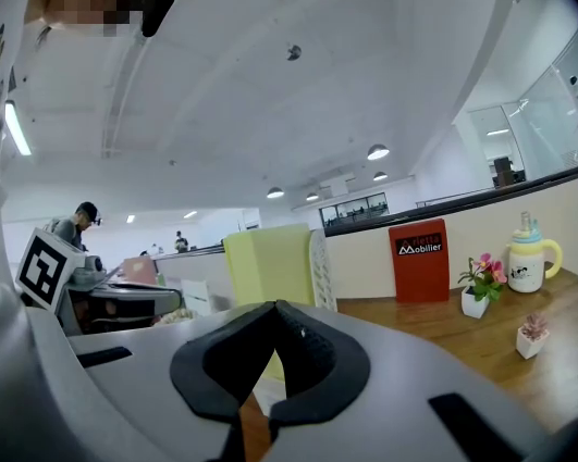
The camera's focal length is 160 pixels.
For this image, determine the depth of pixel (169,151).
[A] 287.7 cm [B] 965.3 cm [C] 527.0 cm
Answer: A
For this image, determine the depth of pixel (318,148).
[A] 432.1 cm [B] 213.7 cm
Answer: A
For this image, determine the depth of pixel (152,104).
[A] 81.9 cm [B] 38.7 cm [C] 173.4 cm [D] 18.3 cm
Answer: C
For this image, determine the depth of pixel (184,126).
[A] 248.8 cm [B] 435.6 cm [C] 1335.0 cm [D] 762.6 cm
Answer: A
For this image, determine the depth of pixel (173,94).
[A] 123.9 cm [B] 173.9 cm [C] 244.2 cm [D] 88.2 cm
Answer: B
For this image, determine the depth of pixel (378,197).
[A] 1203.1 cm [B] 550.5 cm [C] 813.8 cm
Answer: B
